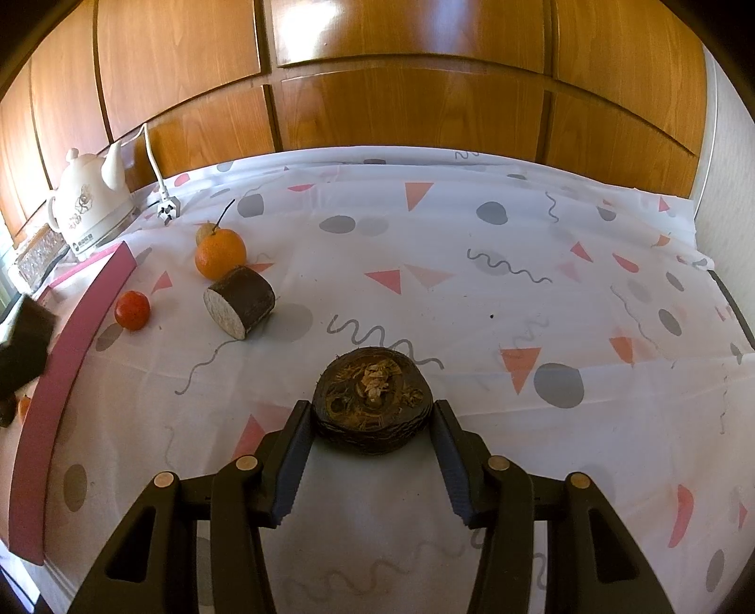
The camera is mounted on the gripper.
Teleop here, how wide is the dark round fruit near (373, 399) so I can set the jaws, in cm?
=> 4.5 centimetres
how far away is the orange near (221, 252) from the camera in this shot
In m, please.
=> 0.179 metres
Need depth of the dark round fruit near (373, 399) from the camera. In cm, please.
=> 10.3 centimetres
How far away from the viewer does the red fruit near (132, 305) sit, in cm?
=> 15.2 centimetres
